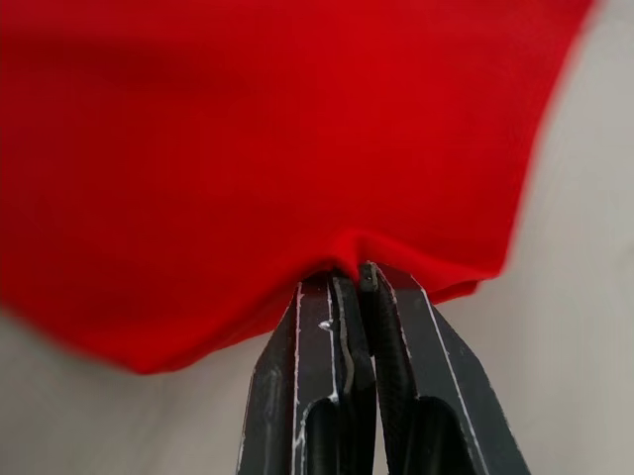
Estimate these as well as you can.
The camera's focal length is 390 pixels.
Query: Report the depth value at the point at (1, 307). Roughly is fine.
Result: 11 cm.
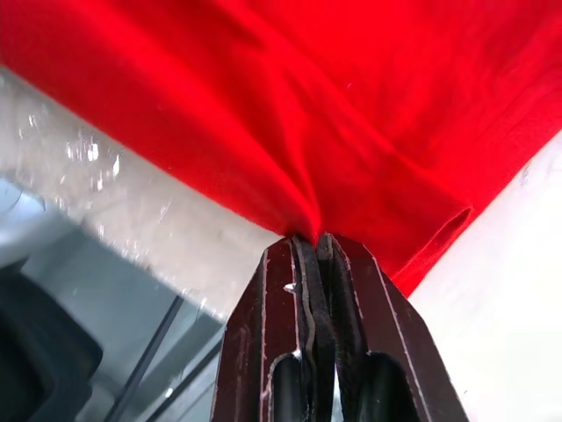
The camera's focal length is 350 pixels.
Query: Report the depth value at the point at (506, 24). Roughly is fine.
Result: 9 cm.
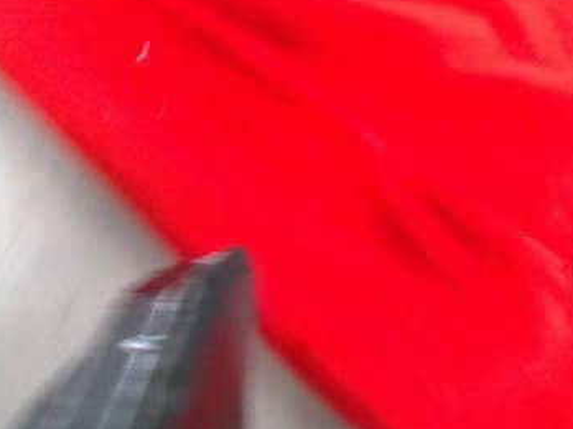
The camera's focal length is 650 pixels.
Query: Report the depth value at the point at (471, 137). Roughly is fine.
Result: 15 cm.
